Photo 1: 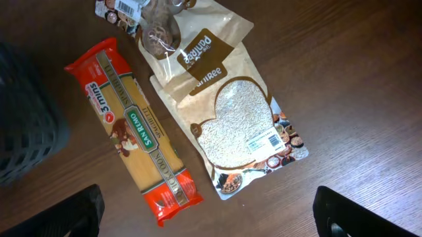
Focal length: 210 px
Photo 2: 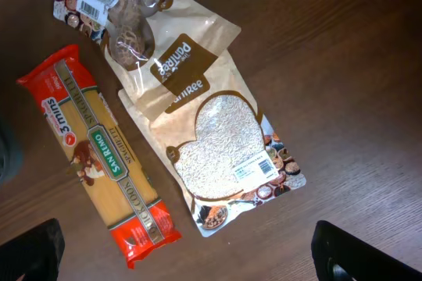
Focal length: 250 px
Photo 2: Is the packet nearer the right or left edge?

left

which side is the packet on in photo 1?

left

